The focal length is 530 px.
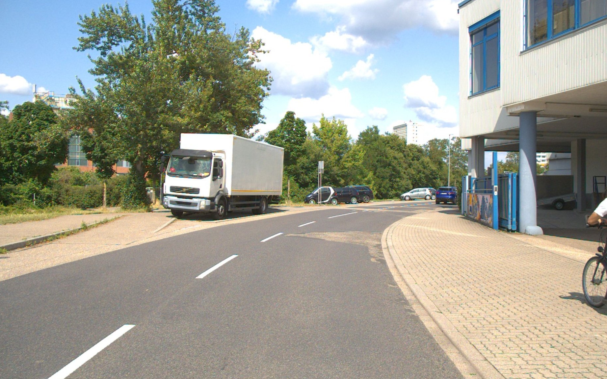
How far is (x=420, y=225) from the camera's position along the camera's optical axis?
22.4 m

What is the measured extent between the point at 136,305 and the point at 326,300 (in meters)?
2.55

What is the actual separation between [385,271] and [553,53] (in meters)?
10.4

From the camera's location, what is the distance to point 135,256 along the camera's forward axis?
11173 millimetres

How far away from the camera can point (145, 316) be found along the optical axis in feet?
20.3

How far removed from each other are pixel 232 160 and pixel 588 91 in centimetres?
1384

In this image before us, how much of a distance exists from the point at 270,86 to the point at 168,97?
9.32 m

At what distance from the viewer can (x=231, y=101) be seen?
29286 mm

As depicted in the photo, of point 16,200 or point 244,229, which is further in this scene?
point 16,200

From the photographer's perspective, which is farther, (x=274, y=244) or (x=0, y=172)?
(x=0, y=172)

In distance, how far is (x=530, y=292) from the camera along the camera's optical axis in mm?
8091

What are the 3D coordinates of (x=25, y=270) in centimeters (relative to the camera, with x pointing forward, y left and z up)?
(922, 480, -133)

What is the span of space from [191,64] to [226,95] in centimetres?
255

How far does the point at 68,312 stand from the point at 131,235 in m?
9.84

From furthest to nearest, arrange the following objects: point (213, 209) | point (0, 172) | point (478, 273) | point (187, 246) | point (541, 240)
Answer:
point (0, 172) → point (213, 209) → point (541, 240) → point (187, 246) → point (478, 273)

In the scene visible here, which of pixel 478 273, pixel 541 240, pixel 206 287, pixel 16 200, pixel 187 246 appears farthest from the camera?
pixel 16 200

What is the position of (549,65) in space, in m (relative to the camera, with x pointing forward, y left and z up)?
(16.58, -7.71, 3.71)

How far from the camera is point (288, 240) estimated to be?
50.9 feet

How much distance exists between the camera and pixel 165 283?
27.3 feet

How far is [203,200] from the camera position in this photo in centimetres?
2175

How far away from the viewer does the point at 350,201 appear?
47.9 m

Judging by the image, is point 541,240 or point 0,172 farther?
point 0,172

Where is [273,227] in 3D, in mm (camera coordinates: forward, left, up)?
(20001, 1131, -1361)
